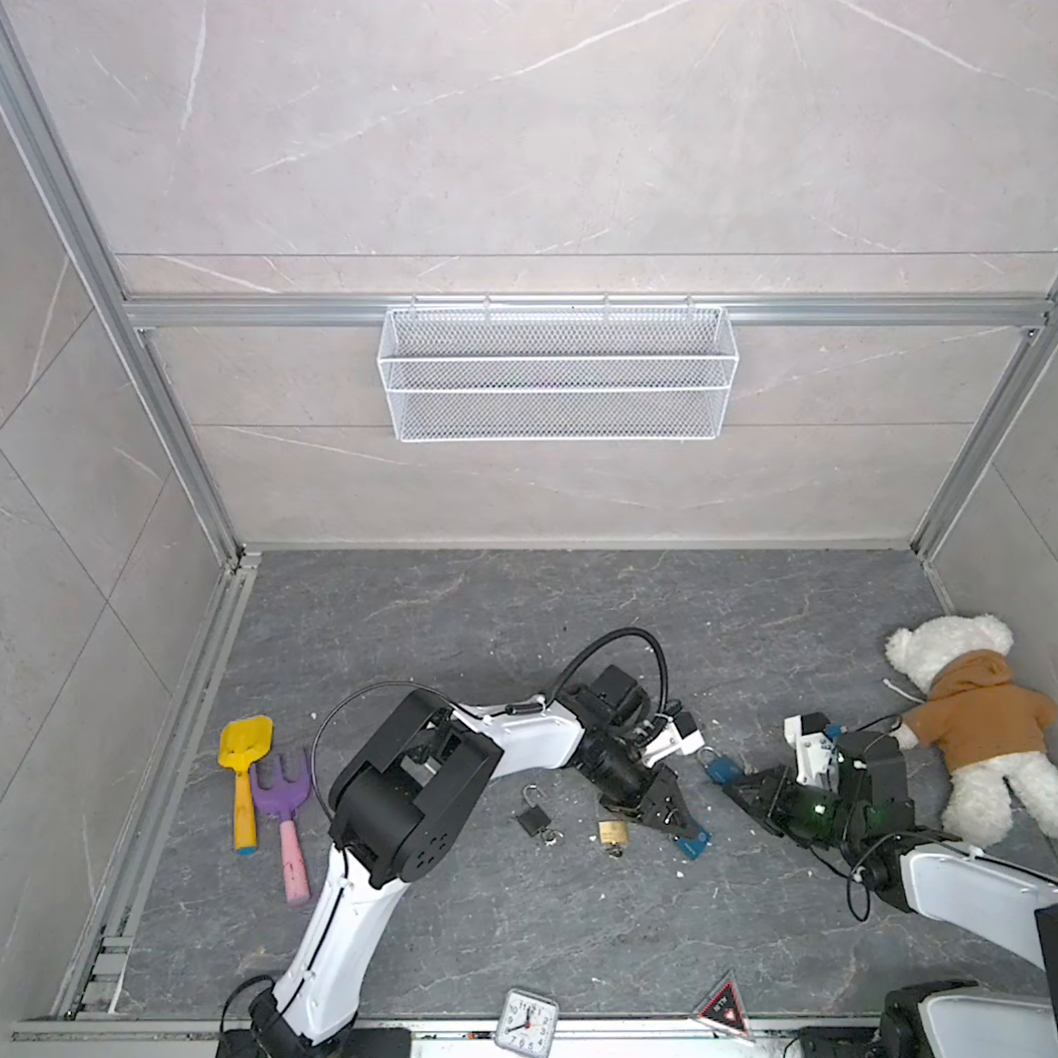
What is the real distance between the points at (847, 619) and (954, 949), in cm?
48.8
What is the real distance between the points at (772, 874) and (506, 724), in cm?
45.0
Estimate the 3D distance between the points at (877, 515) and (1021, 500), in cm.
22.3
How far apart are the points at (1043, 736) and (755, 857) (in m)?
0.407
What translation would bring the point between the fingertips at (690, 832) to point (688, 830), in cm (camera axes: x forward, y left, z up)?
-1.1, 0.5, 0.6
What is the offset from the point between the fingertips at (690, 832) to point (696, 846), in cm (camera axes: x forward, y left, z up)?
-0.7, -0.6, -1.5
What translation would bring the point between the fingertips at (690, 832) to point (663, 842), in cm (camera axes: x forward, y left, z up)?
2.2, 2.9, -1.9
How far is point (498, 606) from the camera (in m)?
1.157
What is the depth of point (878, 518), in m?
1.244
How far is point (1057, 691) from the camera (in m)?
0.981
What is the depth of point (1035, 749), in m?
0.923
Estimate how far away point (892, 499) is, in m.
1.209
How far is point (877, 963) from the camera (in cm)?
82.3
